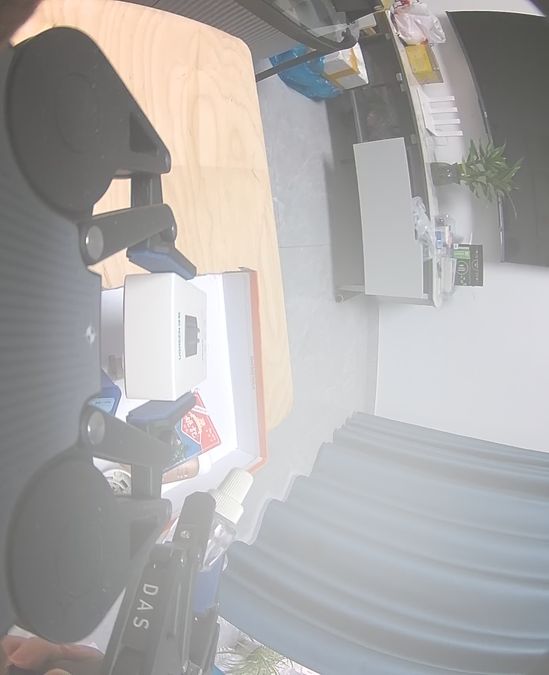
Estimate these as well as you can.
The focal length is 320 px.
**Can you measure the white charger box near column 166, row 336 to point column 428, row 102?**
1663 mm

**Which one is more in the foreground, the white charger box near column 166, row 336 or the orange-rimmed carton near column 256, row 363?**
The white charger box

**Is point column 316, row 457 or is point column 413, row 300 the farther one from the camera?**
Point column 316, row 457

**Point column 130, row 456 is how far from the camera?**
73 mm

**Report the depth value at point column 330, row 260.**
1306 mm

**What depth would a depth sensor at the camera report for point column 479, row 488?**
977 mm

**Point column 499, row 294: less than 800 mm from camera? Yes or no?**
No

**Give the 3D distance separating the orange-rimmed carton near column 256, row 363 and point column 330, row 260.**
1078 mm

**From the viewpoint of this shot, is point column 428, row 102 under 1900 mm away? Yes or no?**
Yes

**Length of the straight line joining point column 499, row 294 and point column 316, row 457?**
1200 mm

